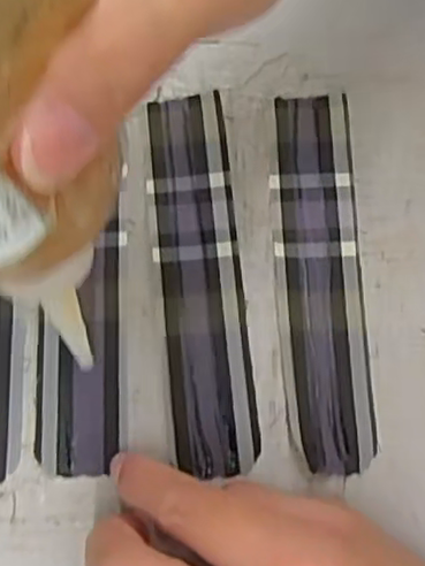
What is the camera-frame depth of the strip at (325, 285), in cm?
27.5
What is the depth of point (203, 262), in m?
0.27
